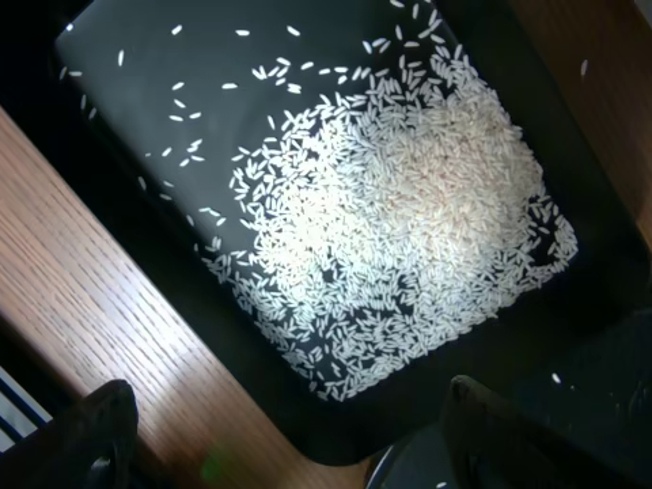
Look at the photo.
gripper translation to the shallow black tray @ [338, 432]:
2.9 cm to the right, 13.1 cm down, 10.6 cm forward.
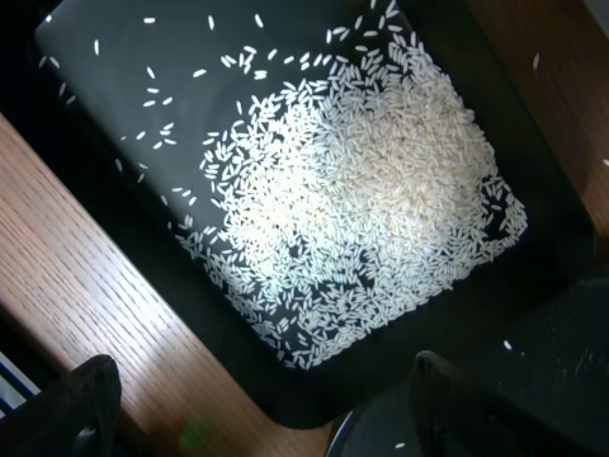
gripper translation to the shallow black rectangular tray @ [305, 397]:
2.6 cm to the right, 12.7 cm down, 10.7 cm forward.
